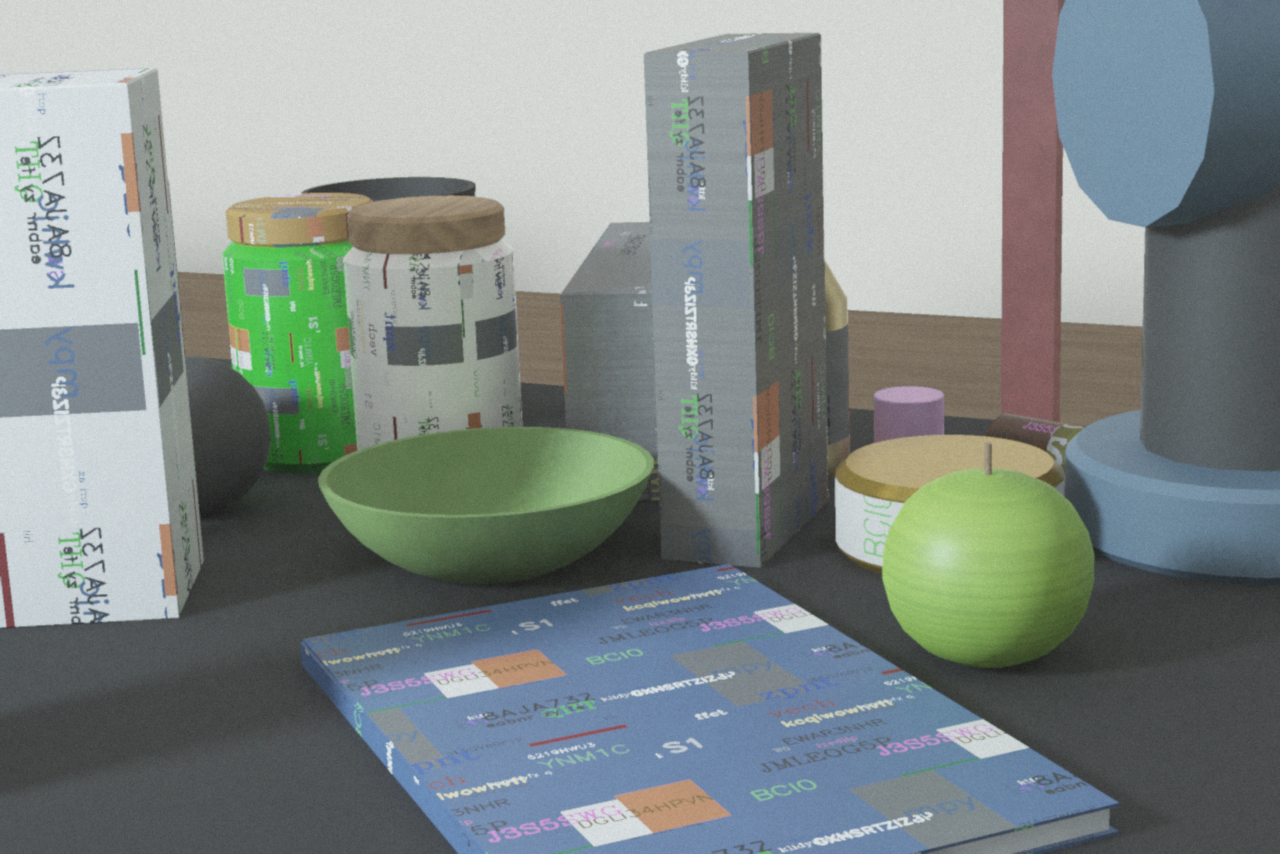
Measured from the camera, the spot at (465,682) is 65.4 centimetres away.
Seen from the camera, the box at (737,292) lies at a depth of 75.6 centimetres.
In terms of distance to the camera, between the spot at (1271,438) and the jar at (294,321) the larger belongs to the jar at (294,321).
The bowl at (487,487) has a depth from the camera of 84.5 centimetres.
